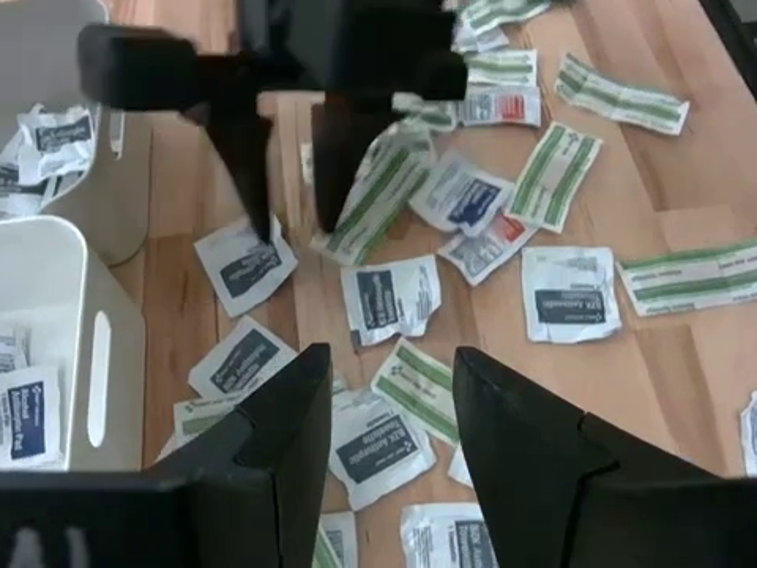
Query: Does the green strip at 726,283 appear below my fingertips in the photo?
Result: no
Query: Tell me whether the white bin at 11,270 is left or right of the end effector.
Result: left
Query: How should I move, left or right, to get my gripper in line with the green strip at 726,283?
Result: right
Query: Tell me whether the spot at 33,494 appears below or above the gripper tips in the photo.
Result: below
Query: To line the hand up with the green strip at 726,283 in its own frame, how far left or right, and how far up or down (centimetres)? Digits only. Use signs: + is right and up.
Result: 19.8, -3.9
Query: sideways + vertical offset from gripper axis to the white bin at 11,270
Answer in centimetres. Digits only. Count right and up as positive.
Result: -18.0, -2.2
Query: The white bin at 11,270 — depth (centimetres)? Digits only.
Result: 25.1
